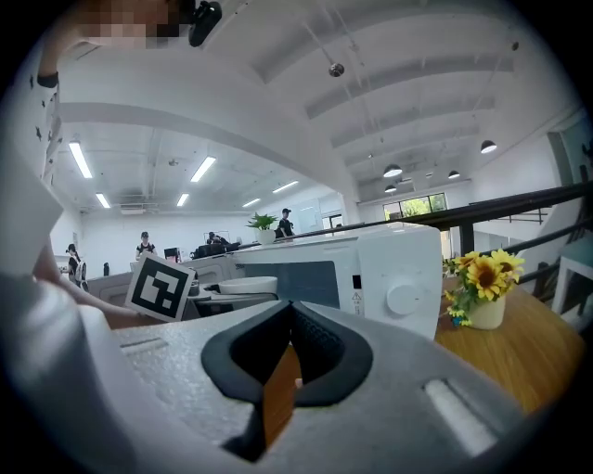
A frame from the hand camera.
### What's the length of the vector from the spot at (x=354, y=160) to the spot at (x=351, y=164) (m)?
0.19

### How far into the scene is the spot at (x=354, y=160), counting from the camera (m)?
4.12

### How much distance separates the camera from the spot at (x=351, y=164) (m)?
4.27

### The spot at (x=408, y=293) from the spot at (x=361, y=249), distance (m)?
0.07

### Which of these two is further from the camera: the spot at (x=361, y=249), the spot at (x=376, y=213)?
spot at (x=376, y=213)

